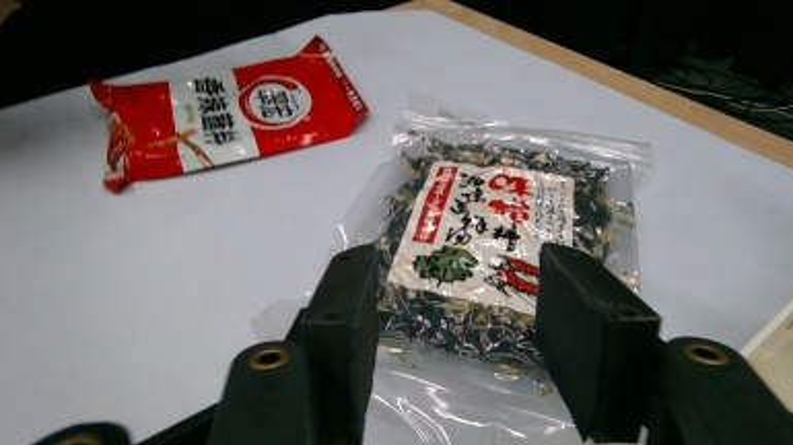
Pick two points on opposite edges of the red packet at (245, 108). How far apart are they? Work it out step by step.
Real span ≈ 20.3 cm
Endpoints: (110, 136), (353, 86)
Span in the image = √((353 − 110)² + (136 − 86)²) = 248 px
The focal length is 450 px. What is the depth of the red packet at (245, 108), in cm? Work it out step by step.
Depth = focal length × real span / span in the image = 450 × 20.3 / 248 = 36.8 cm
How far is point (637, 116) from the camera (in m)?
0.39
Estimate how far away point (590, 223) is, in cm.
28.0
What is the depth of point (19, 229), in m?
0.31
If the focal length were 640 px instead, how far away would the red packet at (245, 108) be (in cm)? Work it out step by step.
Depth = focal length × real span / span in the image = 640 × 20.3 / 248 = 52.4 cm
